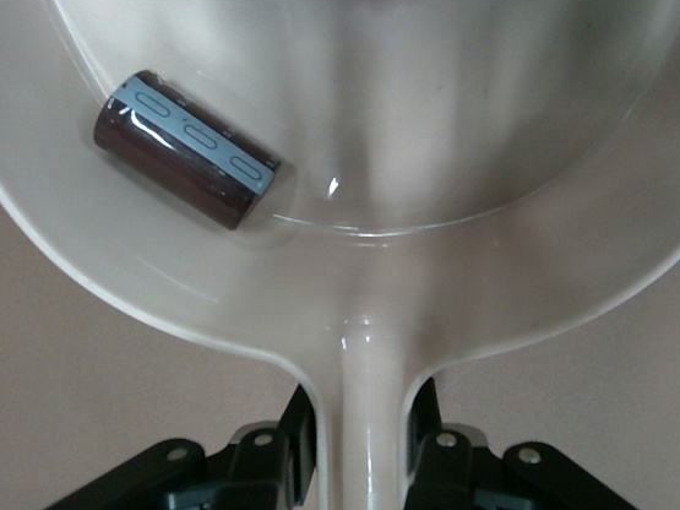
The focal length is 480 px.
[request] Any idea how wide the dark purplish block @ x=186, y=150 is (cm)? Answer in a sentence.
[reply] The estimated width of the dark purplish block @ x=186, y=150 is 3.0 centimetres.
